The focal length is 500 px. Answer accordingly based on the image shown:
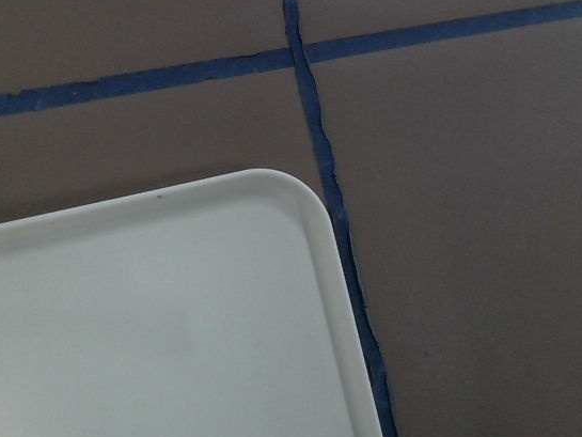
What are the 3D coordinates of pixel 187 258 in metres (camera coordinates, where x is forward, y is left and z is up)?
(0.231, 0.048, -0.018)

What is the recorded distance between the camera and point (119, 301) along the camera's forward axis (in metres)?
0.224

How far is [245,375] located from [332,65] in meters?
0.160

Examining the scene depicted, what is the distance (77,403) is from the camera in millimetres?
218

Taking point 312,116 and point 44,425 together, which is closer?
point 44,425

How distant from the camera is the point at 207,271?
9.18 inches

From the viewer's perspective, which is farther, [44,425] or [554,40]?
[554,40]

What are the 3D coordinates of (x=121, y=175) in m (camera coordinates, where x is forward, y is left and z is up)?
(0.229, 0.079, 0.020)

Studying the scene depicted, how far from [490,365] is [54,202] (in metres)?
0.234

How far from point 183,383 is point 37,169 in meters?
0.117

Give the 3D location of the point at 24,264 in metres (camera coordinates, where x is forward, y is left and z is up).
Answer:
(0.216, 0.117, -0.020)

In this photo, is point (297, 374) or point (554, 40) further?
point (554, 40)

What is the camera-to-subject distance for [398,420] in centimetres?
25.3

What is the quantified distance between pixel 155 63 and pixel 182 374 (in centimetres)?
14.6

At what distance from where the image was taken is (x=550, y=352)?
276 millimetres

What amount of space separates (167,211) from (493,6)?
213 mm

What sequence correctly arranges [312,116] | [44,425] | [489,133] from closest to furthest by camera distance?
[44,425], [312,116], [489,133]

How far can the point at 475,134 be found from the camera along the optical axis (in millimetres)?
273

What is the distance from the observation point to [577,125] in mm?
288

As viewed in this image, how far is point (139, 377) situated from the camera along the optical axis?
0.224m

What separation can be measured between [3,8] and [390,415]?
26.7cm

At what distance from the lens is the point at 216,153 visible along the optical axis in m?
0.240

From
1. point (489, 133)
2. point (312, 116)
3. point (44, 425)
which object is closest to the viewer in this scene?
point (44, 425)
